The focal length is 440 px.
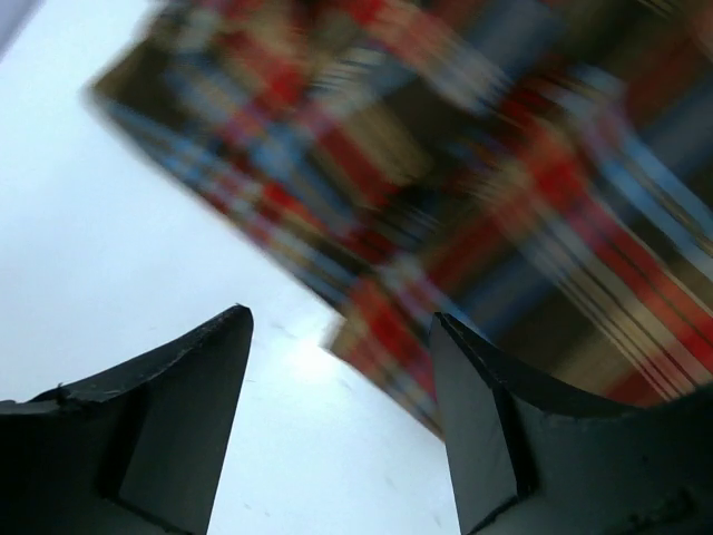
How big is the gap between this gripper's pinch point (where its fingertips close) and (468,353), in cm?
5.7

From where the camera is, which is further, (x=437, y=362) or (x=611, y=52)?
(x=611, y=52)

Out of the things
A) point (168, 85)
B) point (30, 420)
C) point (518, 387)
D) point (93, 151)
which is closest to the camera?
point (30, 420)

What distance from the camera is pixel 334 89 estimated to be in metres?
0.223

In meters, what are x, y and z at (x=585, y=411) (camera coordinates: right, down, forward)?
(0.034, 0.021, 0.065)

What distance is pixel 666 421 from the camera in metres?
0.040

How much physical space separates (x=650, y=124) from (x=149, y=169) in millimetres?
280

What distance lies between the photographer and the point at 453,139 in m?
0.217

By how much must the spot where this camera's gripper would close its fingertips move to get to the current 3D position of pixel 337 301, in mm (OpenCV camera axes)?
(-5, 1, 107)

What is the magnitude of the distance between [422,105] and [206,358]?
163mm

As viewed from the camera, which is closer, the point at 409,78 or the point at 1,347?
the point at 409,78

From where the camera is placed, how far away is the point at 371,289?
0.736ft

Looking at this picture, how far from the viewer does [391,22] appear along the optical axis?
0.694ft

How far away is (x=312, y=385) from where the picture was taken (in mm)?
280

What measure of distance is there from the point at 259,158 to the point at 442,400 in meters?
0.172

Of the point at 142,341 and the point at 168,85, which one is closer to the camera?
the point at 168,85

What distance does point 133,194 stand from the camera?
0.938ft

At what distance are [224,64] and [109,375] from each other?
0.651ft

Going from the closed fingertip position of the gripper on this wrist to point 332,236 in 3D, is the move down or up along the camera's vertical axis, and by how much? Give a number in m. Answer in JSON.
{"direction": "up", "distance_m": 0.036}

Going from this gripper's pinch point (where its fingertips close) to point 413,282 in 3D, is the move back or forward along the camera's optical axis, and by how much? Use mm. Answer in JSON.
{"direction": "forward", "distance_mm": 75}

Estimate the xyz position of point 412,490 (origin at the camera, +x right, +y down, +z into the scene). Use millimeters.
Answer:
(36, 139, 276)

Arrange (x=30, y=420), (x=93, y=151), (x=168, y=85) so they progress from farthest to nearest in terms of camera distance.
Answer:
(x=93, y=151)
(x=168, y=85)
(x=30, y=420)

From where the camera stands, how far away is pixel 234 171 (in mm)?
256

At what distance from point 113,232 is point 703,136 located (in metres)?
0.334

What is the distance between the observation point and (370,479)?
281 mm

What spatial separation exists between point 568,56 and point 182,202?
0.760 feet

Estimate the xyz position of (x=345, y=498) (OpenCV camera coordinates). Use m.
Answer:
(-0.007, 0.149, 0.285)
